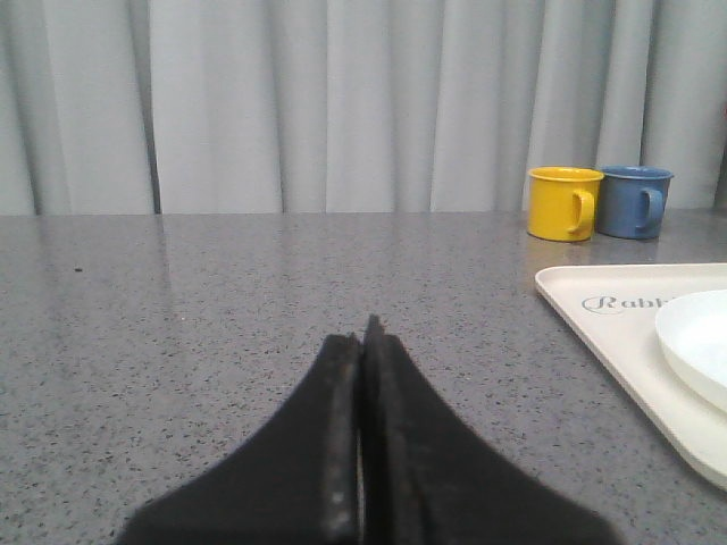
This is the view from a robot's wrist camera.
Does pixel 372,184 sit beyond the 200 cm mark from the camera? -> No.
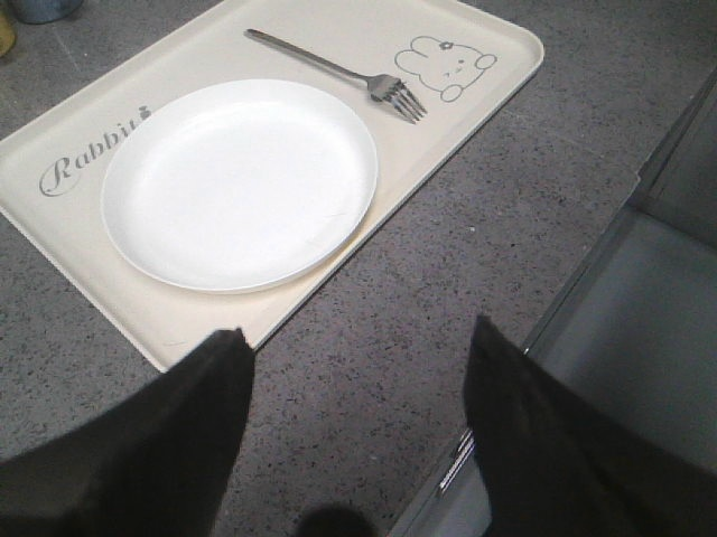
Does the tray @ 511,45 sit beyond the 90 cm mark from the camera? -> No.
